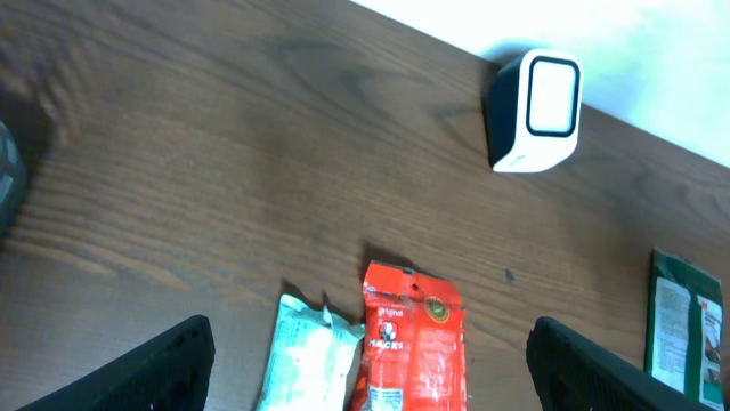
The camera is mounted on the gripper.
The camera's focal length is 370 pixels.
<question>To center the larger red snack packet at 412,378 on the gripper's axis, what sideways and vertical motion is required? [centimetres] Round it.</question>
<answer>right: 4 centimetres, then down: 21 centimetres</answer>
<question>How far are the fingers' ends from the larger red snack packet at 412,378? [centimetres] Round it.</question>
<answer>27 centimetres</answer>
